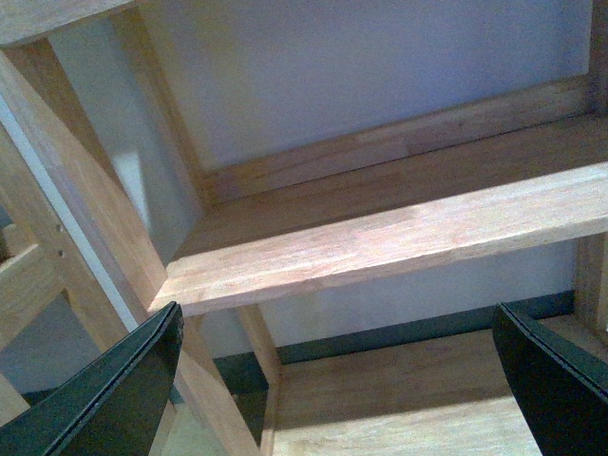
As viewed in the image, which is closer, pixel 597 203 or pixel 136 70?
pixel 597 203

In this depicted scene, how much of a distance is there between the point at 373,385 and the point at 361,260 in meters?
0.447

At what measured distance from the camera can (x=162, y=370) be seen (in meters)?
0.087

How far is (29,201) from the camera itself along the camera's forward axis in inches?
22.32

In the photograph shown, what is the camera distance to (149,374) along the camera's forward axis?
0.267 ft

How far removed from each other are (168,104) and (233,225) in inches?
8.04

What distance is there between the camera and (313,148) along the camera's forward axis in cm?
59.2

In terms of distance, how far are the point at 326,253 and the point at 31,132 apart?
11.07 inches

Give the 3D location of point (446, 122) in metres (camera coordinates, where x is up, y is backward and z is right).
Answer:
(0.166, -0.569, 0.217)

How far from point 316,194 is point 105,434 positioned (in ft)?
1.659

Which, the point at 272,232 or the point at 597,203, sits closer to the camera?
the point at 597,203

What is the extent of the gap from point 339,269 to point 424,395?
44.1 centimetres

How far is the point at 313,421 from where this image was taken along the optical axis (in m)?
0.687

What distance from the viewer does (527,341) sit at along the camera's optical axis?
0.084m

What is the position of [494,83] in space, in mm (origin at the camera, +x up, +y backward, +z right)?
(227, -571, 291)

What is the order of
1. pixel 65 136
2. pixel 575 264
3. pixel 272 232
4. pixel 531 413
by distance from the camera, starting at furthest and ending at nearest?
1. pixel 575 264
2. pixel 272 232
3. pixel 65 136
4. pixel 531 413

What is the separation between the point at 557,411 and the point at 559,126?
0.586m

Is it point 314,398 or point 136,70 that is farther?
point 314,398

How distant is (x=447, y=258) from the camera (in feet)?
1.146

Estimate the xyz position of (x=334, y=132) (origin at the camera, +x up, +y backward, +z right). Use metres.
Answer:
(0.160, -0.611, 0.050)

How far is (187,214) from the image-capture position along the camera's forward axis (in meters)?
0.651

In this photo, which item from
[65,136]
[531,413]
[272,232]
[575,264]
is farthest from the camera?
[575,264]

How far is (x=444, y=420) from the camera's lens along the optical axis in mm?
622
